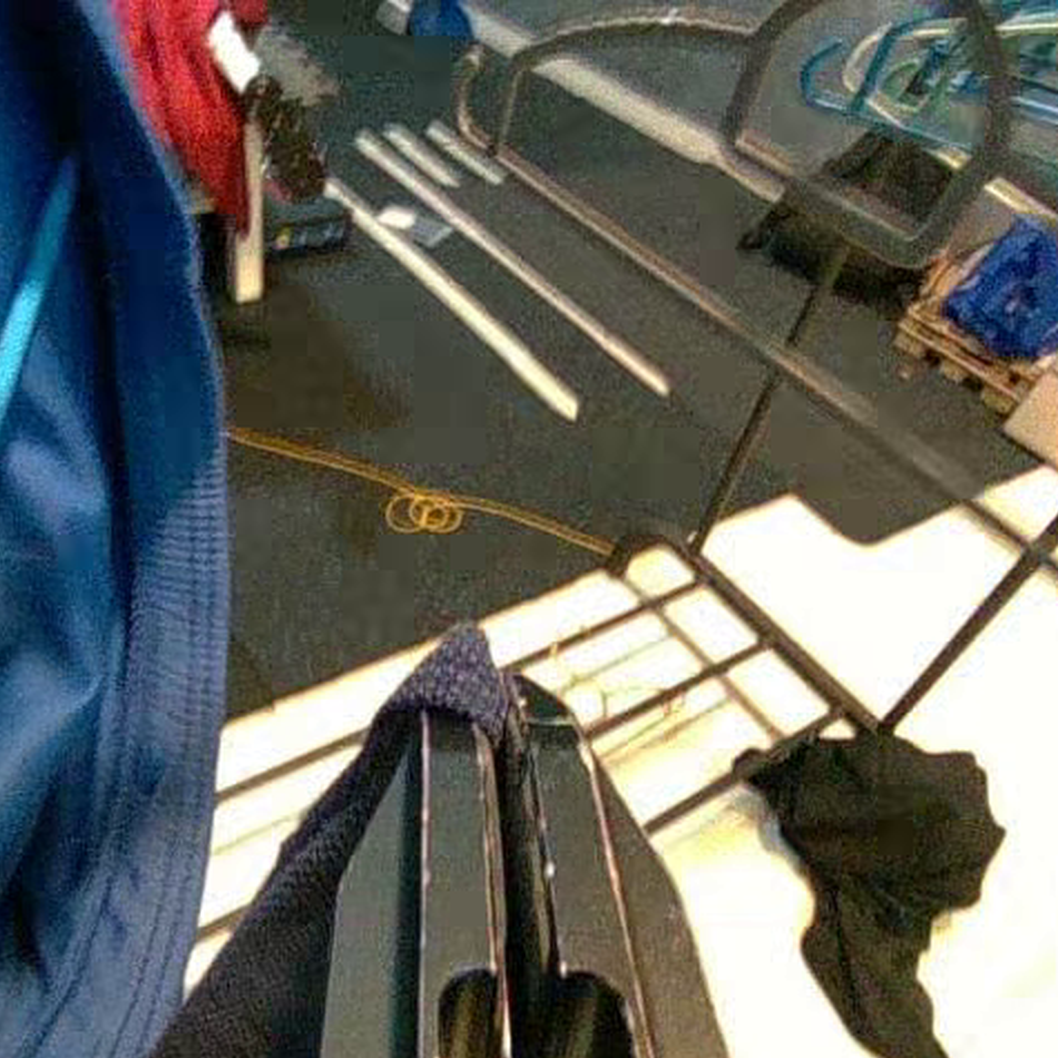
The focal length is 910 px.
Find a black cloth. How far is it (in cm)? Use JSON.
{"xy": [880, 836], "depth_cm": 91.3}
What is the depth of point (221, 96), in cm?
112.1
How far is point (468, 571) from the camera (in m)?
1.15
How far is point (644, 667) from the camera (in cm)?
109.7
